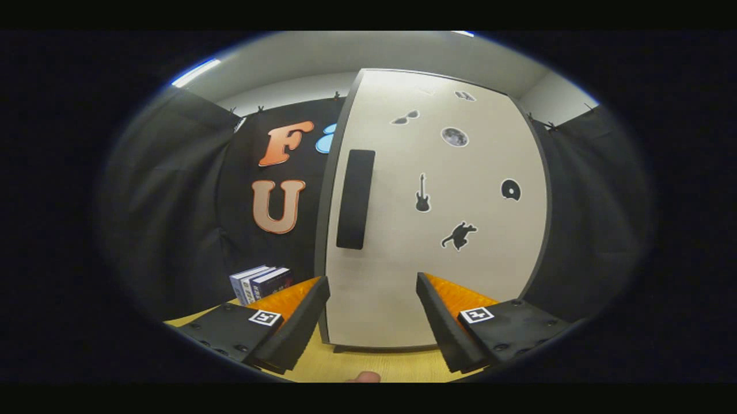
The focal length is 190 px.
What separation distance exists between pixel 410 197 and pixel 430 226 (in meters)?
0.063

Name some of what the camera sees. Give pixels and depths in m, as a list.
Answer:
- shut pale stickered cabinet door (460, 276): 0.284 m

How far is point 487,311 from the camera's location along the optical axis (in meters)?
0.071

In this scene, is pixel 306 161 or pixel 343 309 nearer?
pixel 343 309

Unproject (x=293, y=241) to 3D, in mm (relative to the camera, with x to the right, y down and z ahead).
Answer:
(-377, 151, 848)

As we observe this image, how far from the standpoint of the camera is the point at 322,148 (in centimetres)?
83.6

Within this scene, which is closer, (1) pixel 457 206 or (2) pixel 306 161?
(1) pixel 457 206

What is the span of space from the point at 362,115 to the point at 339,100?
0.774 meters

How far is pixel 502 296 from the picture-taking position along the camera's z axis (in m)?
0.276

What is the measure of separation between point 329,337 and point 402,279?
22.4 cm

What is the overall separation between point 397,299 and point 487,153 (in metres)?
0.341

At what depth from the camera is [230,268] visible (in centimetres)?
82.7

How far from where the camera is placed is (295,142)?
2.804 feet

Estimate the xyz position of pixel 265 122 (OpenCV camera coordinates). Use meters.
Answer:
(-0.655, -0.646, 0.886)

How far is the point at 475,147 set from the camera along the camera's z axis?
0.932 feet

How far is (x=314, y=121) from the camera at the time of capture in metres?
0.850

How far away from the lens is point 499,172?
280 millimetres
